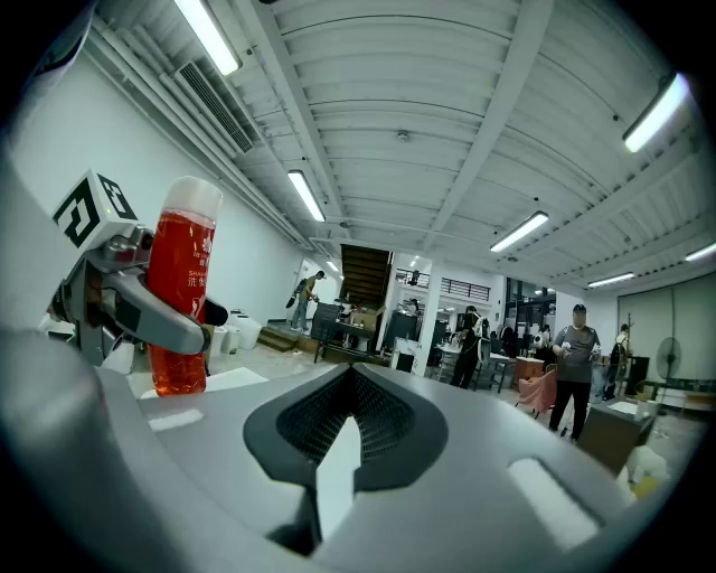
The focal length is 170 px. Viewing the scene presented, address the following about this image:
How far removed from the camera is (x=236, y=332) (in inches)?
84.77

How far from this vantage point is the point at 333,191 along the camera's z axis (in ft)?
7.367

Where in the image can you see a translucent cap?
[192, 197]

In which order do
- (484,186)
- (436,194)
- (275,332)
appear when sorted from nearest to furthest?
(484,186) < (436,194) < (275,332)

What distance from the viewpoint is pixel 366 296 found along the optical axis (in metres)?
4.874

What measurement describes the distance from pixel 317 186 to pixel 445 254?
2865 mm

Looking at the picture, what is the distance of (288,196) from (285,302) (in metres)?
2.764

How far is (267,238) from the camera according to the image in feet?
10.928

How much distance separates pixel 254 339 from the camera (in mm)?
2602

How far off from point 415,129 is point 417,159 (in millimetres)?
383

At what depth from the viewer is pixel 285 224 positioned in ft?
10.257

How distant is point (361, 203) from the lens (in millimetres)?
2625

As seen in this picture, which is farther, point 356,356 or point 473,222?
point 356,356

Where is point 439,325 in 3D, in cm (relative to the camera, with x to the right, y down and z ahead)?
(179.4, 91.1, 342.5)

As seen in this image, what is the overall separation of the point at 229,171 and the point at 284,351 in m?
3.111

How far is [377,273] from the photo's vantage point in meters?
4.611

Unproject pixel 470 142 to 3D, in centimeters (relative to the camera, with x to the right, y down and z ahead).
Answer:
(107.3, -132.4, 114.4)

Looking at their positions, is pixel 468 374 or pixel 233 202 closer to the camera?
pixel 233 202
